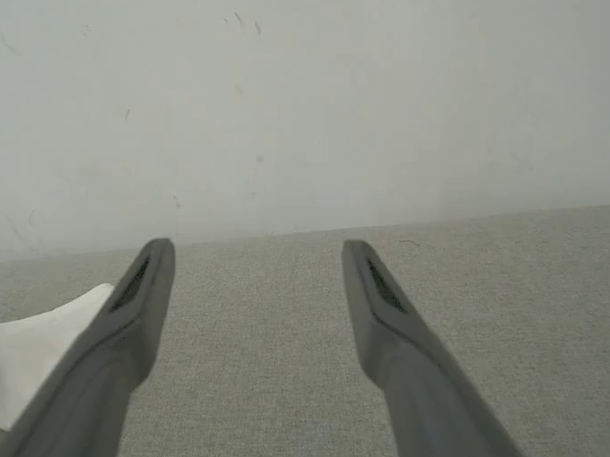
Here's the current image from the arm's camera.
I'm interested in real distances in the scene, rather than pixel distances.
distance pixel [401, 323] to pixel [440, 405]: 1.7 cm
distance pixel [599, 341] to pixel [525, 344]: 4.6 cm
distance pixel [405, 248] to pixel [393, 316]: 34.4 cm
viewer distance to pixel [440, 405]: 7.0 cm
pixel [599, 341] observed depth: 30.4 cm
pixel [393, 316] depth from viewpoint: 8.7 cm
